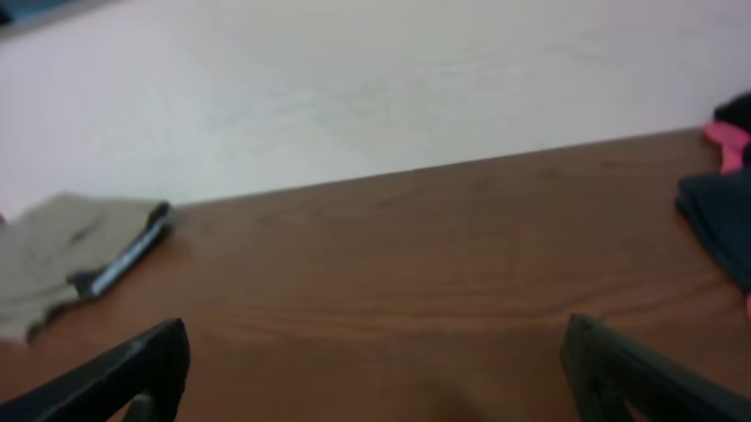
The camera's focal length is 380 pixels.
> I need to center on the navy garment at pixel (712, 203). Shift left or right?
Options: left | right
right
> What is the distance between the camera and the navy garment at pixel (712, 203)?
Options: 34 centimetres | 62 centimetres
34 centimetres
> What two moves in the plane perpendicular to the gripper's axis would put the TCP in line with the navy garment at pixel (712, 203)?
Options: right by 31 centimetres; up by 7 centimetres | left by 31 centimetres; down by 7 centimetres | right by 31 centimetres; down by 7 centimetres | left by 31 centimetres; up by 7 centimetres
right by 31 centimetres; down by 7 centimetres
